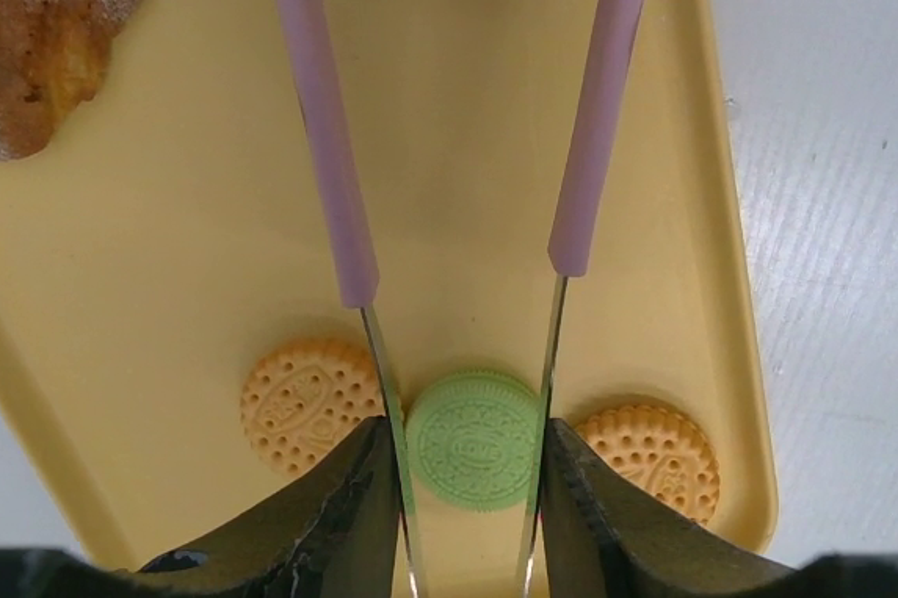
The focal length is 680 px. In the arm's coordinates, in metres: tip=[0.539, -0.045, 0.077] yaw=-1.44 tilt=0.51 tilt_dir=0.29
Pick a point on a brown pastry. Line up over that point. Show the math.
Brown pastry: pixel (309, 389)
Spot straight below the gripper: (489, 346)
Offset right in the picture: about -0.052 m
Offset up in the picture: about -0.011 m
Picture right, in the arm's axes = (cos(yaw), sin(yaw)) = (cos(-1.44), sin(-1.44)) = (0.130, -0.991)
Picture up, in the arm's axes = (-sin(yaw), cos(yaw)) = (0.991, 0.130)
Move = offset right * picture right + offset up * picture up = -0.052 * (0.130, -0.991) + (-0.011) * (0.991, 0.130) = (-0.018, 0.050) m
Target = tip + move = (0.539, -0.045) + (-0.018, 0.050) = (0.521, 0.005) m
Distance to move = sqrt((-0.018)^2 + 0.050^2) = 0.053 m
Lined up before moving (within 0.02 m)? 0.053 >= 0.02, so no
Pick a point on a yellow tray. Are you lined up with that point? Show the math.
Yellow tray: pixel (119, 259)
Spot straight below the gripper: (489, 346)
Offset right in the picture: about -0.110 m
Offset up in the picture: about 0.024 m
Picture right, in the arm's axes = (cos(yaw), sin(yaw)) = (cos(-1.44), sin(-1.44)) = (0.130, -0.991)
Picture up, in the arm's axes = (-sin(yaw), cos(yaw)) = (0.991, 0.130)
Move = offset right * picture right + offset up * picture up = -0.110 * (0.130, -0.991) + 0.024 * (0.991, 0.130) = (0.009, 0.112) m
Target = tip + move = (0.539, -0.045) + (0.009, 0.112) = (0.548, 0.067) m
Distance to move = sqrt(0.009^2 + 0.112^2) = 0.112 m
Lined up (within 0.02 m)? 0.112 >= 0.02, so no
